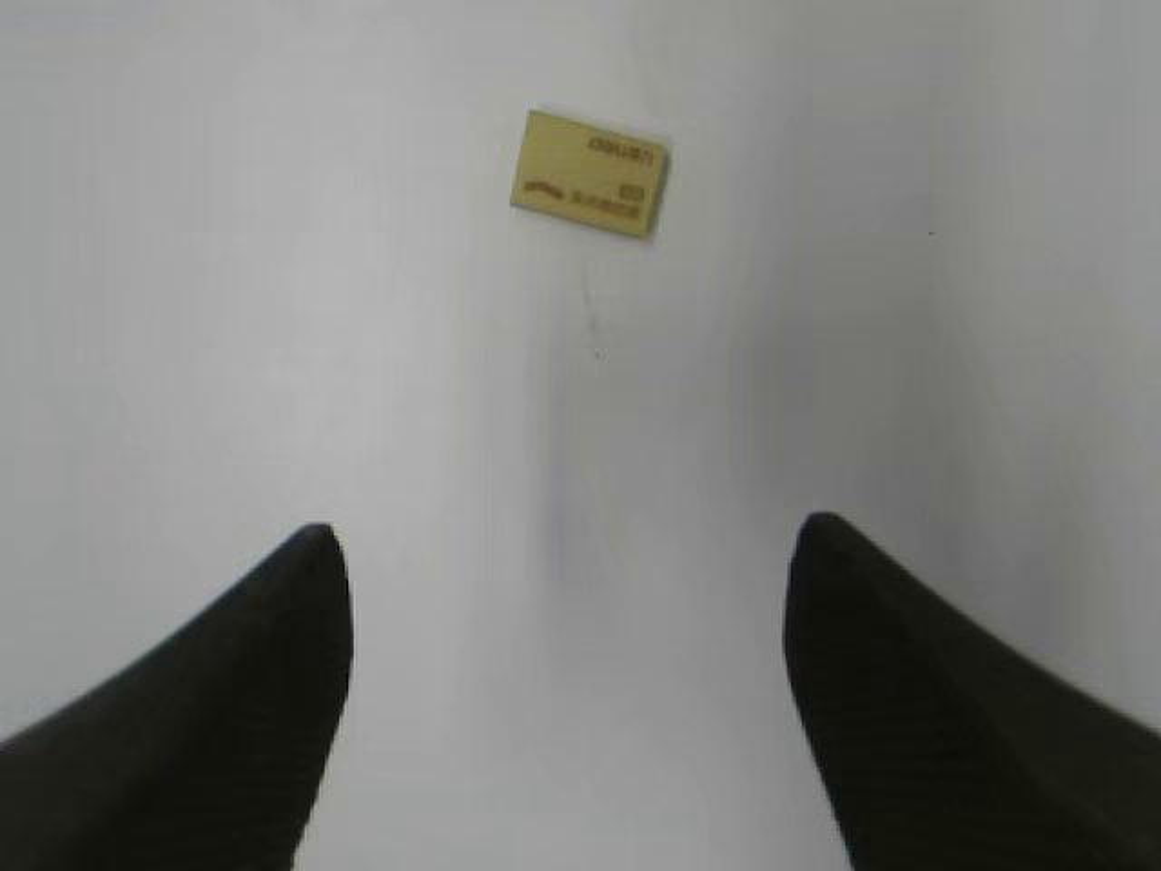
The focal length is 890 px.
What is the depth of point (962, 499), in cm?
21.9
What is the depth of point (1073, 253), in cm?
20.9
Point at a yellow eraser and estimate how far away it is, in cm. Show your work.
Location: (583, 173)
Opposite edges: (521, 157), (660, 193)
Apparent size = √((660 - 521)² + (193 - 157)²) = 144 px
Physical size ≈ 3.1 cm
Depth = focal length × physical size / apparent size = 890 × 3.1 / 144 = 19.2 cm
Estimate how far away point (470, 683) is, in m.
0.23
